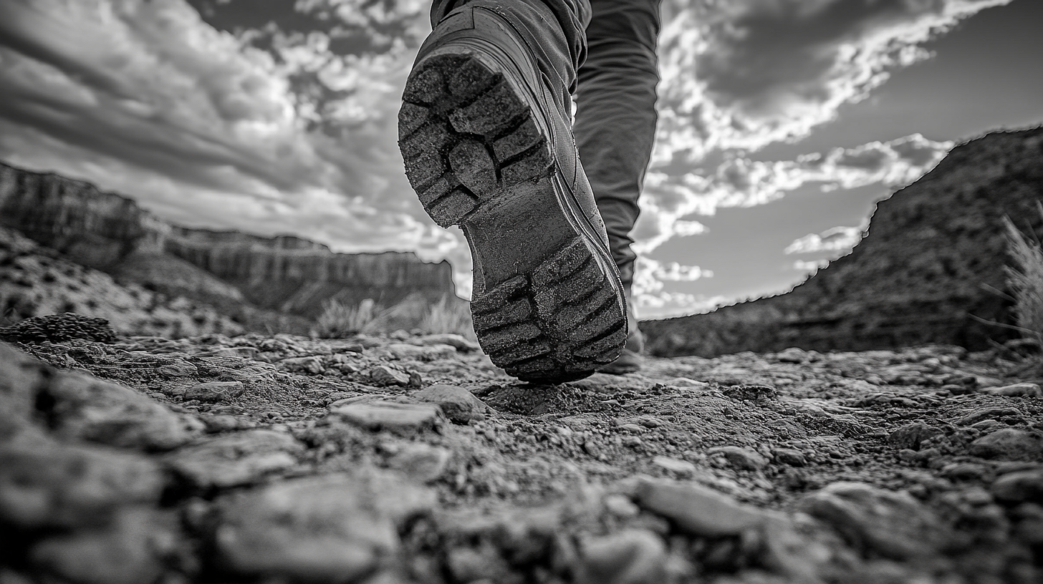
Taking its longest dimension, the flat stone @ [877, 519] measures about 8.2 centimetres.
